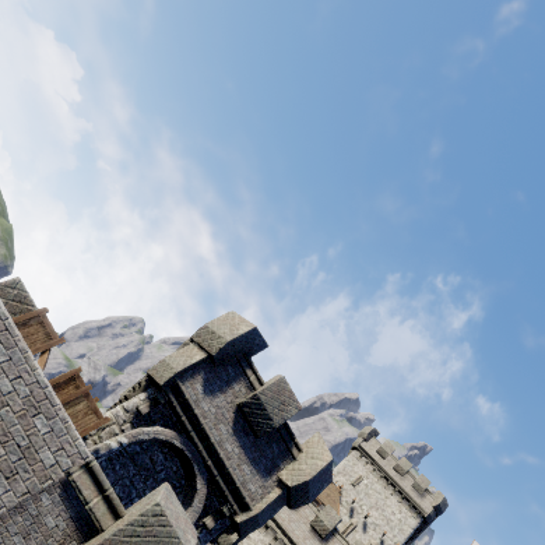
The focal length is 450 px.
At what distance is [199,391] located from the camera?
14413mm

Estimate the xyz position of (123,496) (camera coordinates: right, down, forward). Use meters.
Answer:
(-5.26, 8.15, 16.40)

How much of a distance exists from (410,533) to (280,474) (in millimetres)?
35582

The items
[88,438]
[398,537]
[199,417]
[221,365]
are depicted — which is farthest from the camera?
[398,537]

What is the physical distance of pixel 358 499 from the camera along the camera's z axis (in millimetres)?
43175

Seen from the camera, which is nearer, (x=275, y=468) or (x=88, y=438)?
(x=88, y=438)

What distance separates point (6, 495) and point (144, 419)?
5843 mm

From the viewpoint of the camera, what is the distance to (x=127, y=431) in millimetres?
13629

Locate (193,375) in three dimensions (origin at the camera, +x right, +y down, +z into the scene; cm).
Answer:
(-243, 334, 1455)

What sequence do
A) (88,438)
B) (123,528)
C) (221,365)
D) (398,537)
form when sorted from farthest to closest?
(398,537) > (221,365) > (88,438) > (123,528)

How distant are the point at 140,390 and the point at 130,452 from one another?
13.2 feet

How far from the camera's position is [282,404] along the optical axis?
14.9 meters

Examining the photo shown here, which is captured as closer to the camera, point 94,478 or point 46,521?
point 46,521

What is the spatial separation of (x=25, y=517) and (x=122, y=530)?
1639mm

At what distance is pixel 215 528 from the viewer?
1352cm

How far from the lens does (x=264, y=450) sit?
1455cm

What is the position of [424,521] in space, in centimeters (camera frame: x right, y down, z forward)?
(1558, 2574, 4230)

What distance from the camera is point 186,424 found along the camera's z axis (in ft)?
45.8

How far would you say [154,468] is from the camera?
1713cm

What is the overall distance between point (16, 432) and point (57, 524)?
182 centimetres

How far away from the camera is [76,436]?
8919 mm

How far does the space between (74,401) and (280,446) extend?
6391mm

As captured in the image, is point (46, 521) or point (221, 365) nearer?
point (46, 521)
